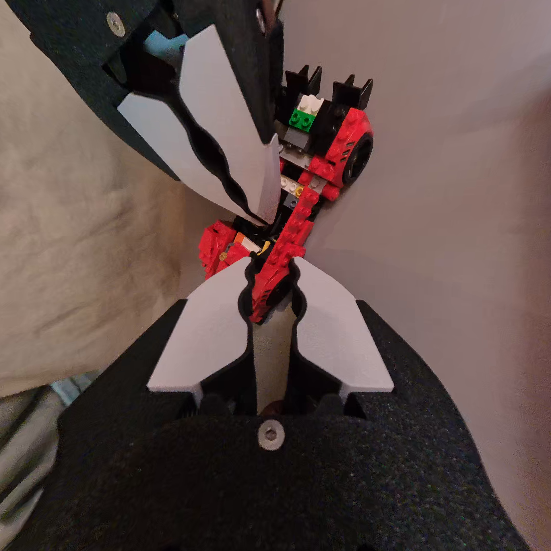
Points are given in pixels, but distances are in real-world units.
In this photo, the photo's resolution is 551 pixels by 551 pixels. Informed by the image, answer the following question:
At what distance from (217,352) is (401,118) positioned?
14.5 cm

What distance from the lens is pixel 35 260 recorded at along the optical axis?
0.618ft

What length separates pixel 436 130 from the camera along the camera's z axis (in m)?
0.113

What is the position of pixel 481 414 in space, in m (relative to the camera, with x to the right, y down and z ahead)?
(0.097, 0.066, 0.109)

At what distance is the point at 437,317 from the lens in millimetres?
117

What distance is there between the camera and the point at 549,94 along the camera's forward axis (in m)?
0.093

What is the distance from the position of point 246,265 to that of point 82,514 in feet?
0.300

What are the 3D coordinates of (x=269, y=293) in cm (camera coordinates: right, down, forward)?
(-0.4, 1.2, 14.7)

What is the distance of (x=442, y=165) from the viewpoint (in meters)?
0.113

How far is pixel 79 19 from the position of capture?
0.080 meters

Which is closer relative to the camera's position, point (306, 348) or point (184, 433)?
point (184, 433)

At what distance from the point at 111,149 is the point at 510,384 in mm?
317

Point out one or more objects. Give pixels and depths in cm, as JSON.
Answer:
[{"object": "red side strip", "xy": [295, 220], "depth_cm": 12.9}, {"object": "wheel", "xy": [359, 159], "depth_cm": 12.7}]

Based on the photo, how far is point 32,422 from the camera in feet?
0.691

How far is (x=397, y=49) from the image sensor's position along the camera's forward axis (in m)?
0.121

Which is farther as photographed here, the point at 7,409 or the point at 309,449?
the point at 7,409

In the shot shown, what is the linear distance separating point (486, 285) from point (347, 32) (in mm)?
158

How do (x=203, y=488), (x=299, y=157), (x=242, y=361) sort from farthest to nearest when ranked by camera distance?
(x=299, y=157) → (x=242, y=361) → (x=203, y=488)
